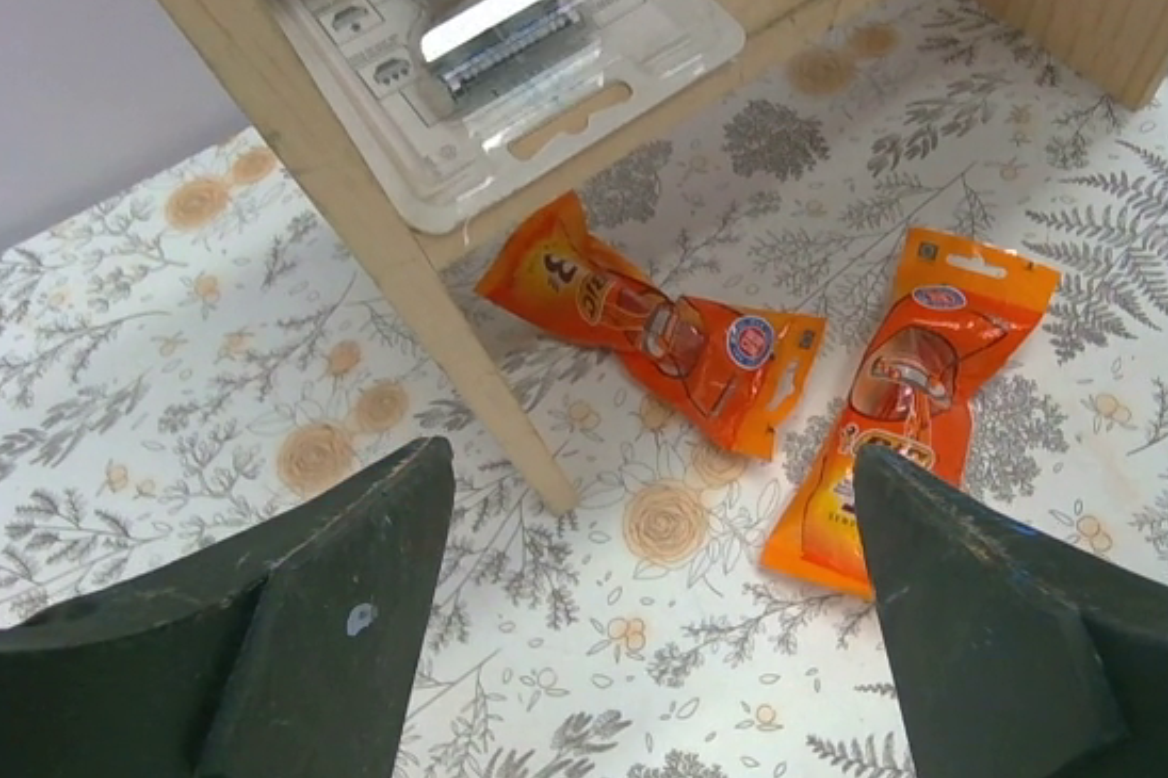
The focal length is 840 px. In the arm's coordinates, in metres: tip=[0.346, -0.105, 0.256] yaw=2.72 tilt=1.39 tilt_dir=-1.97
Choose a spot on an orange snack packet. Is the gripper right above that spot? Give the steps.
Orange snack packet: at (730, 367)
Going straight down, the gripper lands at: (713, 672)
Offset right in the picture: about 0.013 m
Offset up in the picture: about 0.128 m
Picture right, in the arm's axes = (cos(yaw), sin(yaw)) = (cos(2.72), sin(2.72)) = (-0.912, 0.409)
Picture up, in the arm's axes = (-sin(yaw), cos(yaw)) = (-0.409, -0.912)
Move = offset right * picture right + offset up * picture up = 0.013 * (-0.912, 0.409) + 0.128 * (-0.409, -0.912) = (-0.064, -0.111) m
New position = tip + move = (0.346, -0.105) + (-0.064, -0.111) = (0.282, -0.216) m
Distance to move = sqrt((-0.064)^2 + (-0.111)^2) = 0.128 m
Lined up (within 0.02 m)? 0.128 >= 0.02, so no
